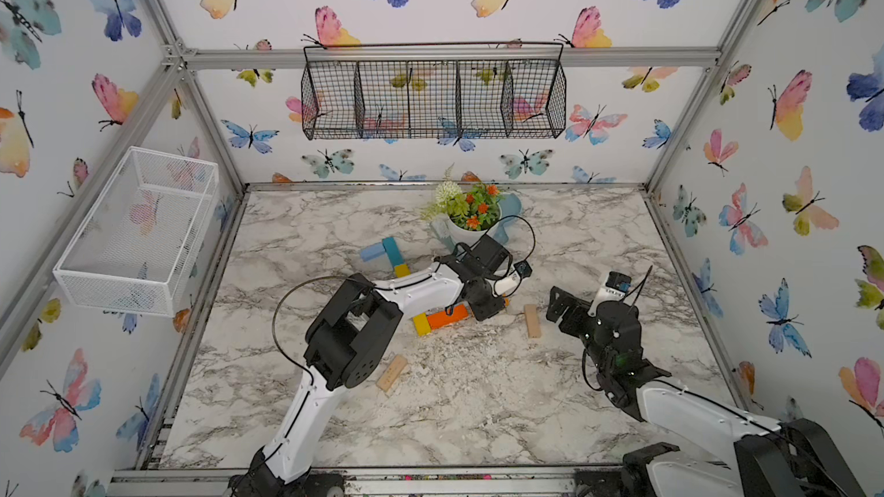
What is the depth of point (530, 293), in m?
1.02
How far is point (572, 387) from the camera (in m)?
0.88
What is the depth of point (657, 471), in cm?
63.0
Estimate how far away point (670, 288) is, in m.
1.03
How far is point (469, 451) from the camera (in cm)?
80.8
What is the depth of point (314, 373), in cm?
58.7
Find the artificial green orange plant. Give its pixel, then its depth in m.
(478, 208), 0.984 m
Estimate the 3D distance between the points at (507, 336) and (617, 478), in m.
0.32
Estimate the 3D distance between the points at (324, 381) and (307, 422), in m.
0.07
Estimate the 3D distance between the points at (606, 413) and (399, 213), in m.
0.67
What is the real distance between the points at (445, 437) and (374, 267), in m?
0.42
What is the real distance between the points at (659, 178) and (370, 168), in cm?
81.8
